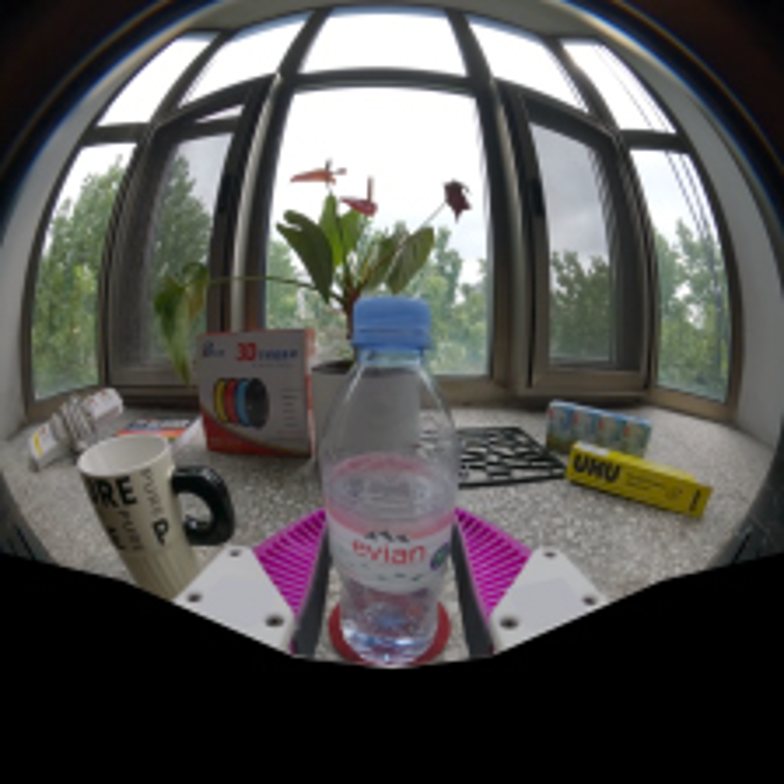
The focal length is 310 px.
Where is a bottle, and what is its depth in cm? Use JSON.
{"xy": [390, 449], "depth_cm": 10.9}
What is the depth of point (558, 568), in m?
0.081
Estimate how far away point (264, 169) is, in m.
0.639
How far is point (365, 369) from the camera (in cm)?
11.6
